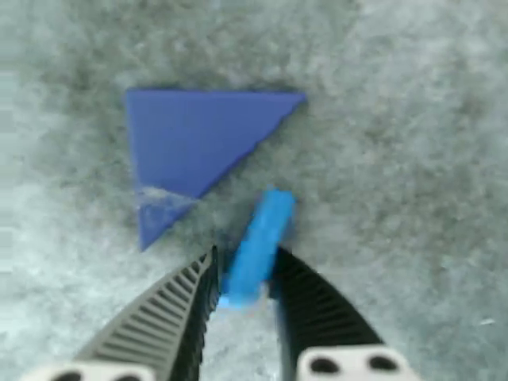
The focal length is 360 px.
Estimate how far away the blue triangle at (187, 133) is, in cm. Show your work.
Actual span ≈ 2.9 cm
Opposite edges: (146, 89), (224, 173)
Span in pixels = √((224 − 146)² + (173 − 89)²) = 115 px
Distance from the camera = focal length × actual span / span in pixels = 360 × 2.9 / 115 = 9.1 cm
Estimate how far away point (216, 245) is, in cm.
11.7
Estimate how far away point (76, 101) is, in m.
0.100
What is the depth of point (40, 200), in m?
0.113
